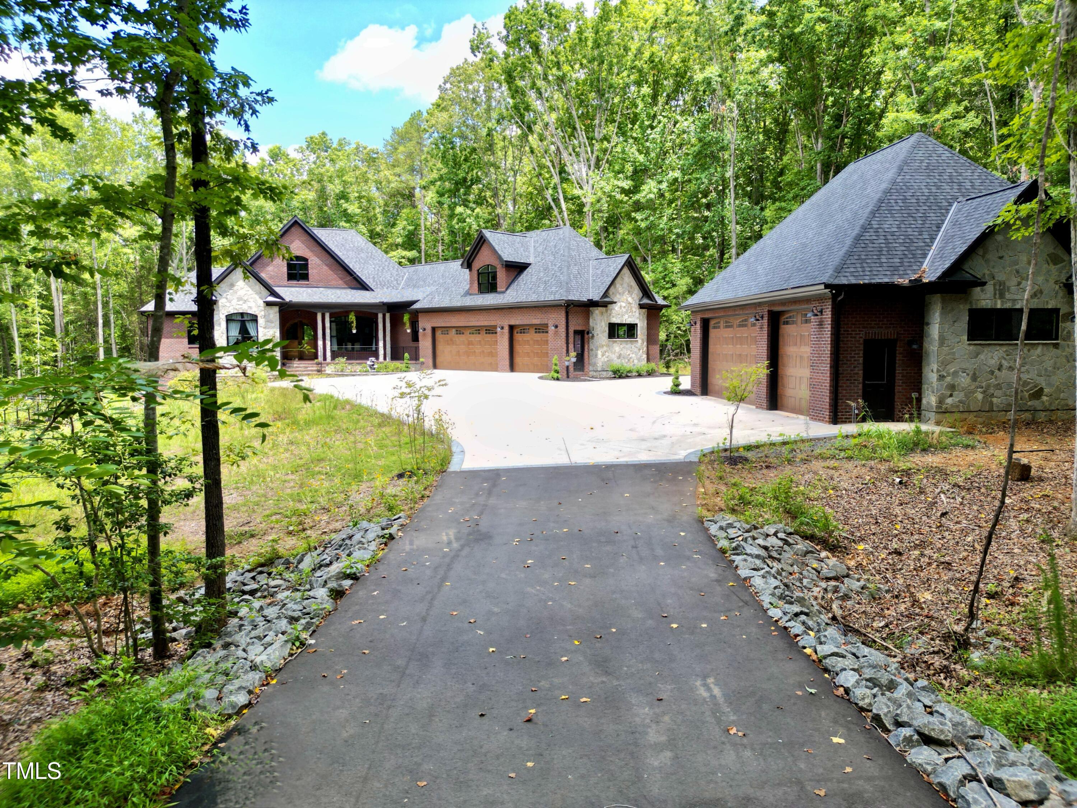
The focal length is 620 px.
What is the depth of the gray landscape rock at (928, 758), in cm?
335.5
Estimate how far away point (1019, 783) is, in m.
3.031
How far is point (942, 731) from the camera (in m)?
3.527
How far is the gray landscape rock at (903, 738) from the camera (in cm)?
352.3
